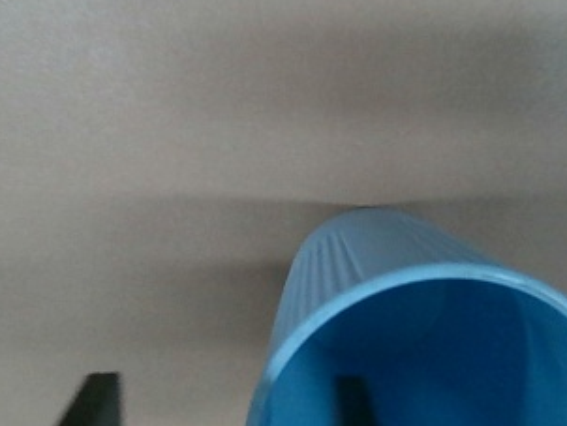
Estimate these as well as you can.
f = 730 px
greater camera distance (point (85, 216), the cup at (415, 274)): point (85, 216)
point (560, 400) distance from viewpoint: 185 mm
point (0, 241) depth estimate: 245 mm
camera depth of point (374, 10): 232 mm
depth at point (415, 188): 247 mm
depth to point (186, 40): 232 mm
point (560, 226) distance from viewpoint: 252 mm
